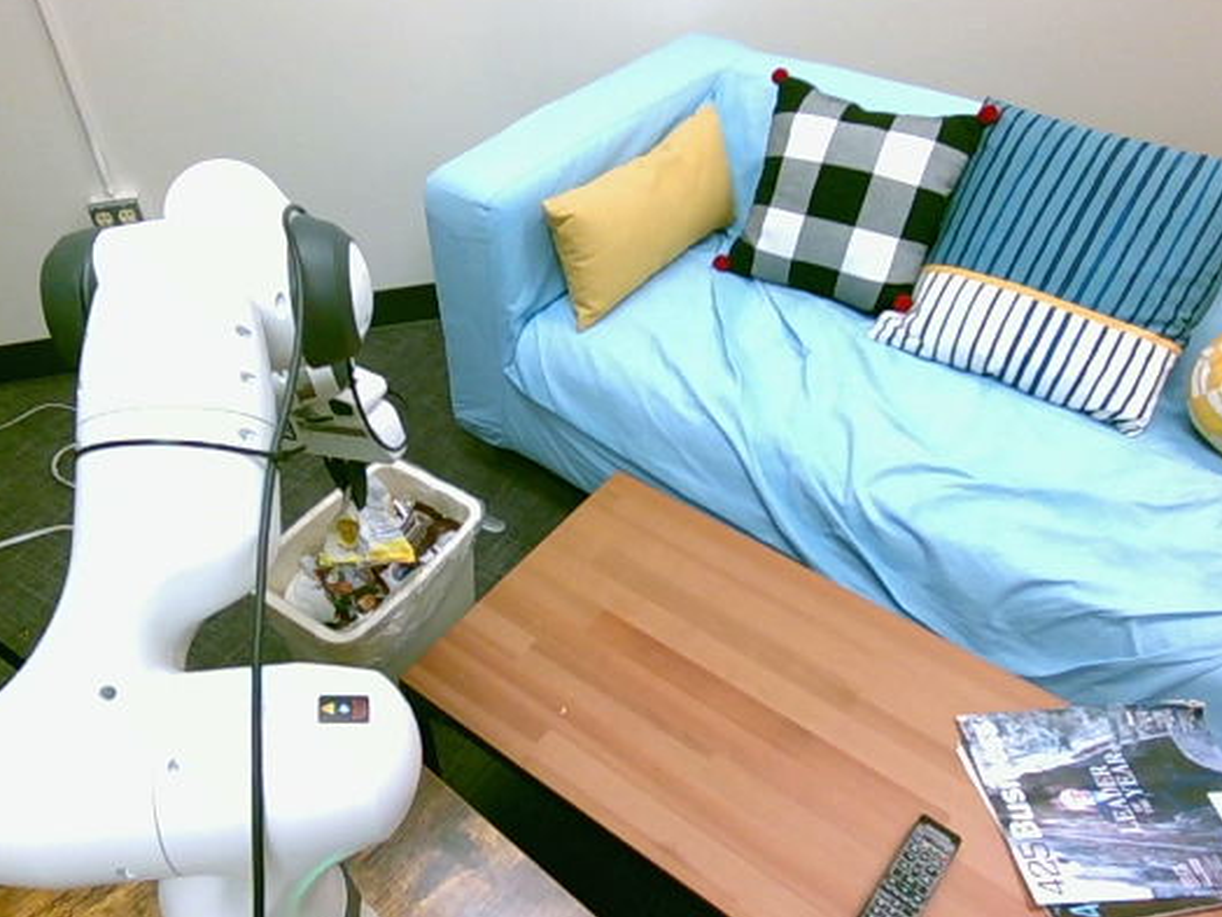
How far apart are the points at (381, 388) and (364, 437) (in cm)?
6.7
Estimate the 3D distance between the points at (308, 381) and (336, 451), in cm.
20.2
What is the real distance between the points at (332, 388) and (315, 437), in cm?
19.0
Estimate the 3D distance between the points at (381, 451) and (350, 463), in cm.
7.4
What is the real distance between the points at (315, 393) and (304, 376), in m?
0.025
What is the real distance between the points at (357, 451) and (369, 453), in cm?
1.8
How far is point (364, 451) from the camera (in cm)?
115.8
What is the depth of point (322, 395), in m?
1.012
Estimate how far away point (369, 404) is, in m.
1.102
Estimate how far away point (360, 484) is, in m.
1.231
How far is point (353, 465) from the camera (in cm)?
119.9
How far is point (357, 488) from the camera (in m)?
1.229
